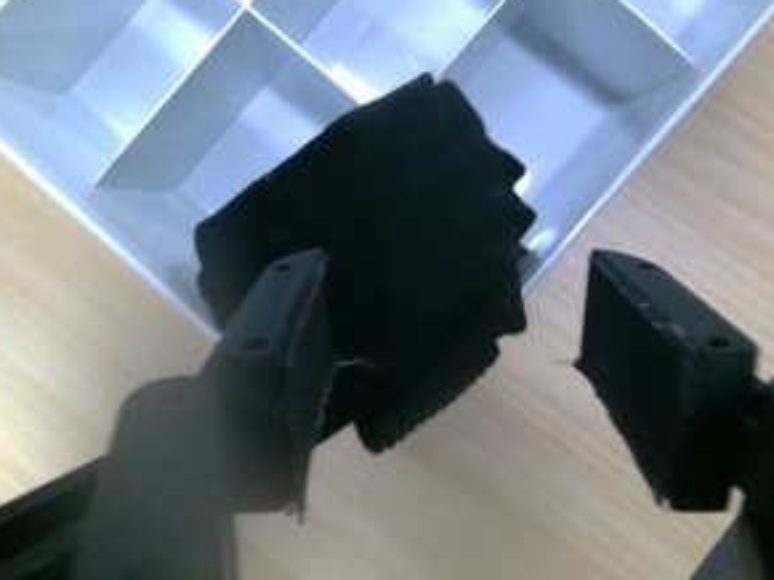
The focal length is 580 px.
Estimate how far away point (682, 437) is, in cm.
7.3
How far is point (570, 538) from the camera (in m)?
0.24
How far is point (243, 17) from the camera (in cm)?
18.6
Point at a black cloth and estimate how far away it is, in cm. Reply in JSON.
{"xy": [392, 195], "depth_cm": 14.2}
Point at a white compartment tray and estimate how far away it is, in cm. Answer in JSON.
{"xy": [150, 62], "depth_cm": 23.8}
